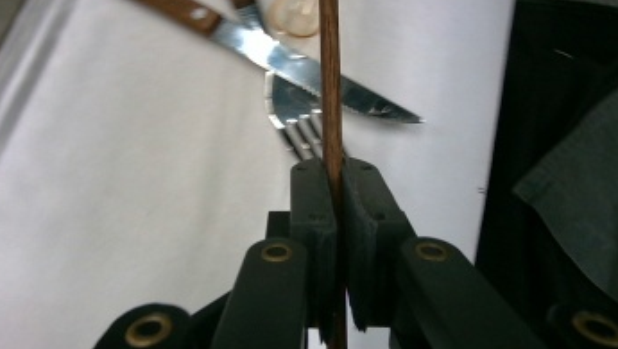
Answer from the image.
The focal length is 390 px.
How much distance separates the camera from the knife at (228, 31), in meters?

0.187 m

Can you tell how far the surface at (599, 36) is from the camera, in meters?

0.348 m

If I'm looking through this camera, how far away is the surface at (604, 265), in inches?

8.7 in

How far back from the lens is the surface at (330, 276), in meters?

0.078 m

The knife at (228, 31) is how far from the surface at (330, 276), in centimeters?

14.8 cm

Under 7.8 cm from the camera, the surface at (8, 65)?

No

